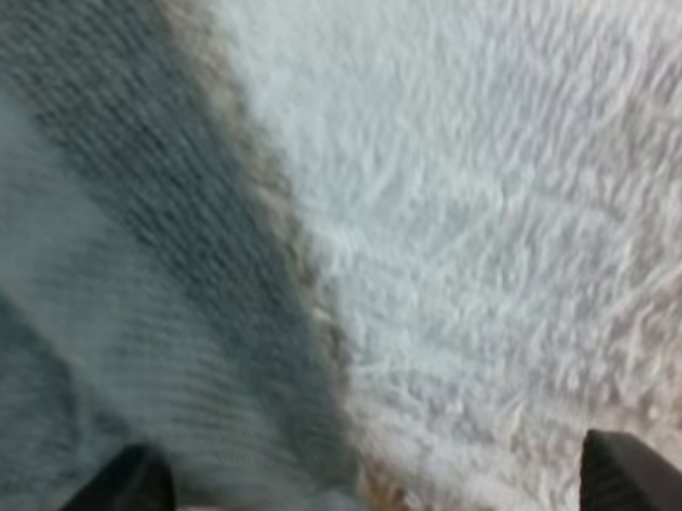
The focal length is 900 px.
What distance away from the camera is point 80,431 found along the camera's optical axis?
0.141 metres

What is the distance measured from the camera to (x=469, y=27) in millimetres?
134

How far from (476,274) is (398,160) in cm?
2.0

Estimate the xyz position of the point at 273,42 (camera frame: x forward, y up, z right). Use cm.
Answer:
(13.6, 3.2, -1.0)

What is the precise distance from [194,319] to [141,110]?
0.106 feet

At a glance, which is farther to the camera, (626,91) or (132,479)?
(626,91)

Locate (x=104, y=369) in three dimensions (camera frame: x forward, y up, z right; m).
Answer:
(0.133, -0.017, -0.035)

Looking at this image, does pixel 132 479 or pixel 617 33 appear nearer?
pixel 132 479

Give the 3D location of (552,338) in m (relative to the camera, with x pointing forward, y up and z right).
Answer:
(0.130, -0.012, 0.030)

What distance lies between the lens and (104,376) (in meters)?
0.133

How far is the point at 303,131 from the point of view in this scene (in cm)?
13.4

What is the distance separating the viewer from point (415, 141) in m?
0.133

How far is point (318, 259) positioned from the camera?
0.133 meters

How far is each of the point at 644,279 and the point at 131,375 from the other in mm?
75

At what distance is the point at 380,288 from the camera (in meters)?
0.132

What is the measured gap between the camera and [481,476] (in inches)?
5.10

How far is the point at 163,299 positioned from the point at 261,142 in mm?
27

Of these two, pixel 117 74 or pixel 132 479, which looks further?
pixel 117 74

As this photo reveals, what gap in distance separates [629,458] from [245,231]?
0.061 m

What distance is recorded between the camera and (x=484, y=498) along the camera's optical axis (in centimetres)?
12.9

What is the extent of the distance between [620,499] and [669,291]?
1.50 inches
